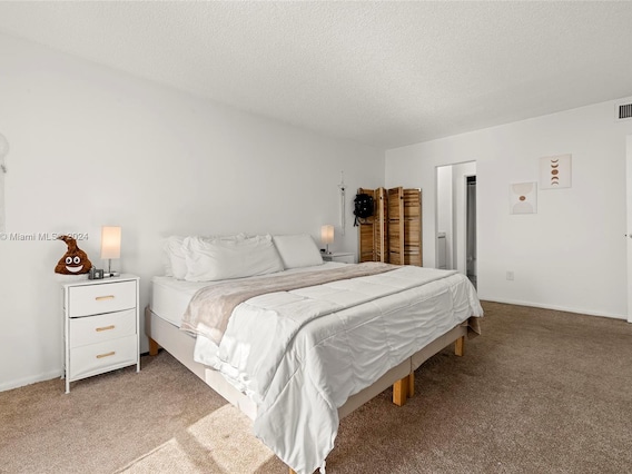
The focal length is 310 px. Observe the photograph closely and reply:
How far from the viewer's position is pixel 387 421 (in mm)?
1832

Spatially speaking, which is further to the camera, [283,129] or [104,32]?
[283,129]

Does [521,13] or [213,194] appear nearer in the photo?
[521,13]

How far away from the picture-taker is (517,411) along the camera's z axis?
1.95 meters

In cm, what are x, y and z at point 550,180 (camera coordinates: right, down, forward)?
(303, -73, 424)

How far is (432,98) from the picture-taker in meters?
3.56

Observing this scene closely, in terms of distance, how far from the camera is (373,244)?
5.55 meters

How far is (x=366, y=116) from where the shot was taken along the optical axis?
159 inches

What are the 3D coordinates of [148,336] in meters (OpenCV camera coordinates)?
(-1.54, 0.91, 2.81)

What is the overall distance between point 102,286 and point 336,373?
1.88 metres

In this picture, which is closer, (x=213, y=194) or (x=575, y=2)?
(x=575, y=2)

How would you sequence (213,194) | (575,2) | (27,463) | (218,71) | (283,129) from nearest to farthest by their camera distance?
(27,463) → (575,2) → (218,71) → (213,194) → (283,129)

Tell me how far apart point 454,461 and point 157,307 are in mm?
2338

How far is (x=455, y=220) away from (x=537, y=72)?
11.8 ft

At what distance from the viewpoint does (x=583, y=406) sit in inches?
79.1

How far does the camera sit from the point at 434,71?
2.94 meters

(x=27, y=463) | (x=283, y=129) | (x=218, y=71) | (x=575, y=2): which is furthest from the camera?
(x=283, y=129)

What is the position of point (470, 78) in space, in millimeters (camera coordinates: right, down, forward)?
(1472, -1524, 3097)

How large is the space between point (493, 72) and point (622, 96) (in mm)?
1901

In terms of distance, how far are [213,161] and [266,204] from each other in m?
0.84

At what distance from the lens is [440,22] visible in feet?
7.31

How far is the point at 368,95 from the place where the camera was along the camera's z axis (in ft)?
11.2

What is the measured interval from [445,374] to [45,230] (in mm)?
3241
